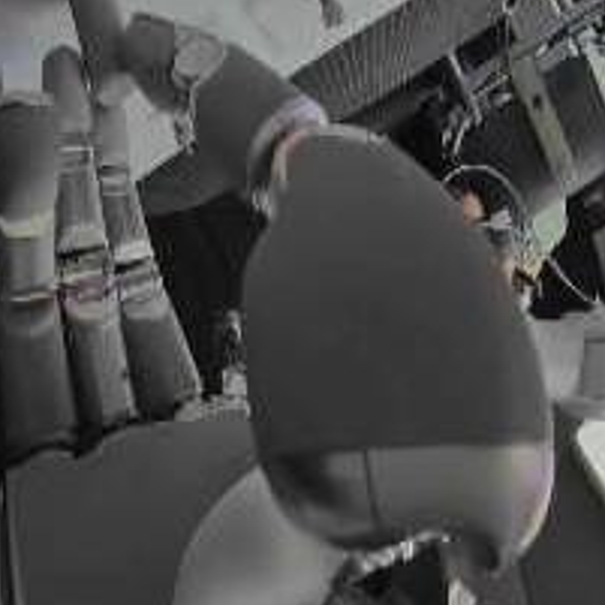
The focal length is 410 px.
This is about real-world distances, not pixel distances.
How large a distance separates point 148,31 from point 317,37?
0.740ft

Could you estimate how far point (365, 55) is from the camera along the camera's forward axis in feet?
1.352

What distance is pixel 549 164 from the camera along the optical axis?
111.6cm

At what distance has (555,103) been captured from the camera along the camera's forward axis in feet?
3.745

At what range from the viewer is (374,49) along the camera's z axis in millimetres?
410

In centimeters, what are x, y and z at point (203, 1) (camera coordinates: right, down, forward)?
(-4.5, -11.5, 16.6)

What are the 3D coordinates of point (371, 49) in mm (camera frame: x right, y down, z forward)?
(83, -214, 404)

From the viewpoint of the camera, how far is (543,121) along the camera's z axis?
1101mm

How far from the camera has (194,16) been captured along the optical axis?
0.566 ft

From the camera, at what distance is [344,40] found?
326 mm

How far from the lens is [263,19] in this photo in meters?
0.211

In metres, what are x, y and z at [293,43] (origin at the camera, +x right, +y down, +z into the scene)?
(-0.002, -0.149, 0.269)

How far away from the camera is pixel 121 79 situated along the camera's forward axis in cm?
9.9
